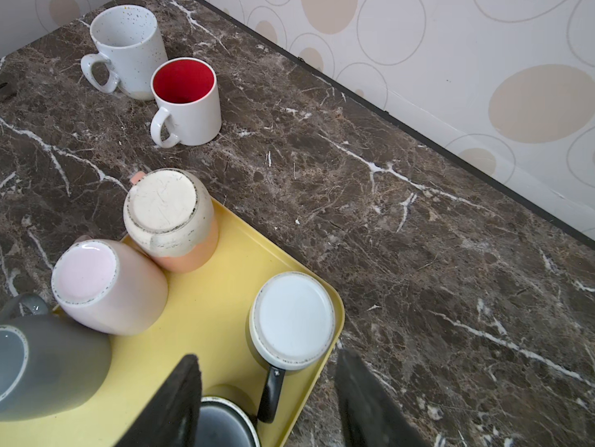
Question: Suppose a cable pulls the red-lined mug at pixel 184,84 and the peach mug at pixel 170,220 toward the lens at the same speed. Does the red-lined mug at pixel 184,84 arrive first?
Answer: no

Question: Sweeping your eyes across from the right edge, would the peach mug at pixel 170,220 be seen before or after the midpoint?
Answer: after

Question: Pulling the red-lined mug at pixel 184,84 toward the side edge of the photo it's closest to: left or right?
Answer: left

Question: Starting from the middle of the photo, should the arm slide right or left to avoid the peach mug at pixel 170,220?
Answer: right

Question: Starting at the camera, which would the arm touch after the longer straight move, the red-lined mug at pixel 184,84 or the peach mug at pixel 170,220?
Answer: the red-lined mug

